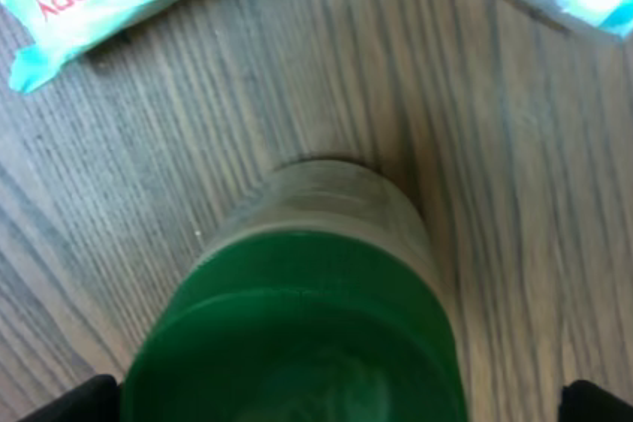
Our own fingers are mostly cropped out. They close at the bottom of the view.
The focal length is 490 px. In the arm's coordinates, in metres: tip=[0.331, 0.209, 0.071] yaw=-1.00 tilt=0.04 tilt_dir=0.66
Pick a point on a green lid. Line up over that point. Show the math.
Green lid: at (294, 400)
Where the gripper would land: (353, 403)
Gap right in the picture ≈ -0.010 m
Gap up in the picture ≈ 0.008 m
Picture right, in the arm's axes = (cos(yaw), sin(yaw)) = (cos(-1.00), sin(-1.00)) = (0.540, -0.841)
Picture up, in the arm's axes = (-sin(yaw), cos(yaw)) = (0.841, 0.540)
Move = gap right · picture right + gap up · picture up = -0.010 · (0.540, -0.841) + 0.008 · (0.841, 0.540) = (0.001, 0.013) m
Target = tip + move = (0.331, 0.209) + (0.001, 0.013) = (0.332, 0.222) m
Length of the move = √(0.001² + 0.013²) = 0.013 m
Lined up before the move (within 0.02 m)? 0.013 < 0.02, so yes
